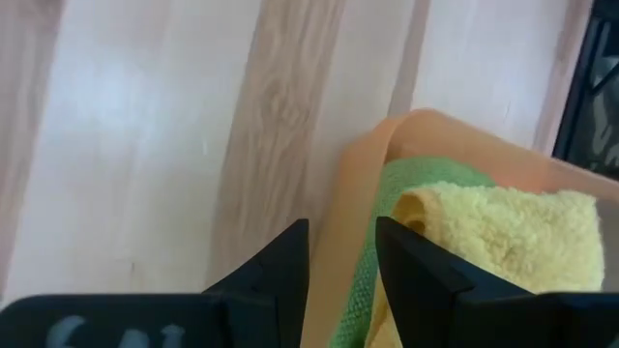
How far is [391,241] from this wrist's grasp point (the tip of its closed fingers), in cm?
2.5

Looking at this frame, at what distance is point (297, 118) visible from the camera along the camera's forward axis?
0.183m

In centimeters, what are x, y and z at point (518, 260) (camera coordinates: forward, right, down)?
(10.2, 6.8, 2.7)

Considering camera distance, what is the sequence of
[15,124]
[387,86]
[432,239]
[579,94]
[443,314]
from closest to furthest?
[443,314], [432,239], [15,124], [387,86], [579,94]

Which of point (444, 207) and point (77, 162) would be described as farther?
point (77, 162)

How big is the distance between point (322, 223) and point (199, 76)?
109mm

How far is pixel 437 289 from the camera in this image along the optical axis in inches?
2.49

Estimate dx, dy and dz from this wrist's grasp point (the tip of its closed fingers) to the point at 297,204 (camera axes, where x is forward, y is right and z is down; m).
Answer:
(0.078, -0.019, -0.003)

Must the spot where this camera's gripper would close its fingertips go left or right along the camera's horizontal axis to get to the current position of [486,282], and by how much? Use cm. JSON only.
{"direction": "right", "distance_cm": 2.4}

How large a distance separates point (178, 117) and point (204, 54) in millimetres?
36

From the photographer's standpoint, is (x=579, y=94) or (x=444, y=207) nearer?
(x=444, y=207)

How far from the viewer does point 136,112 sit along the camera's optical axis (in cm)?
16.1

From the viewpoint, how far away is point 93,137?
15.7 cm

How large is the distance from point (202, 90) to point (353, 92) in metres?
0.087

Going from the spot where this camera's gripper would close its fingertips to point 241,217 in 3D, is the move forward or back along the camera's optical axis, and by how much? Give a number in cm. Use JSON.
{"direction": "forward", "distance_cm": 7.1}

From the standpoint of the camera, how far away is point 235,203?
178mm

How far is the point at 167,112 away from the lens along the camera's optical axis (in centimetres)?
16.4

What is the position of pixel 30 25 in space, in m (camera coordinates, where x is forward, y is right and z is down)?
(0.145, -0.132, -0.071)

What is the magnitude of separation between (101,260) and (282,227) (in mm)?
98

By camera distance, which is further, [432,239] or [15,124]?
[15,124]

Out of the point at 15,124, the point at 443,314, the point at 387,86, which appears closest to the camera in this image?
the point at 443,314

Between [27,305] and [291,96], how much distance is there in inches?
6.27

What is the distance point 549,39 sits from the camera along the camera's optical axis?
0.225 m

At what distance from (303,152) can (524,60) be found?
175 mm

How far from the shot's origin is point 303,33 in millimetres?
179

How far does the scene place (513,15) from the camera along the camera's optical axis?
0.215 metres

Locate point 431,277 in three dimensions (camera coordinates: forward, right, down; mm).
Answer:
(66, 25, 21)
